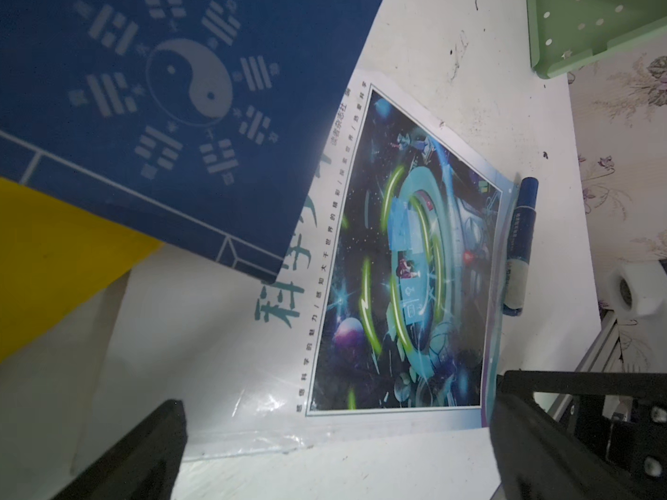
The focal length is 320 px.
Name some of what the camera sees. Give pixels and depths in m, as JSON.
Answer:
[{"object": "blue-and-white marker pen", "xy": [519, 245], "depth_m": 0.277}, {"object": "sci-fi magazine", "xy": [409, 259], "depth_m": 0.201}]

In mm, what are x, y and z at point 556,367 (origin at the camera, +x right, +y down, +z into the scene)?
(248, 121, 350)

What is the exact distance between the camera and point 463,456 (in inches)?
9.21

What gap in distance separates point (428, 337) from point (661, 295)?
0.14 meters

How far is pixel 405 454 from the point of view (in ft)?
0.65

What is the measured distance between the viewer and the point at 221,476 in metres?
0.13

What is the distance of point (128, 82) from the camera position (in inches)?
3.62

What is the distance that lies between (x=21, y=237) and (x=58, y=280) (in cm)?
1.4

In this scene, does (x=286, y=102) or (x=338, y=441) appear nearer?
(x=286, y=102)

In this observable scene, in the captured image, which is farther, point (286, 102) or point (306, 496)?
point (306, 496)

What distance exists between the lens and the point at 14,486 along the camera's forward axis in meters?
0.10

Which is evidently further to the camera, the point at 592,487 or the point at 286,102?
the point at 286,102

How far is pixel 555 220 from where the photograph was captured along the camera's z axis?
14.38 inches

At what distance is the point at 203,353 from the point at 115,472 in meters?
0.06

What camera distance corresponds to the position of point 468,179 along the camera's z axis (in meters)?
0.25

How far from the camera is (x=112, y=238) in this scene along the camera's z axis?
0.322 ft

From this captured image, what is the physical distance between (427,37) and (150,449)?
26.7 centimetres

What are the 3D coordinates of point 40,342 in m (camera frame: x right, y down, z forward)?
(-0.089, 0.026, 0.099)
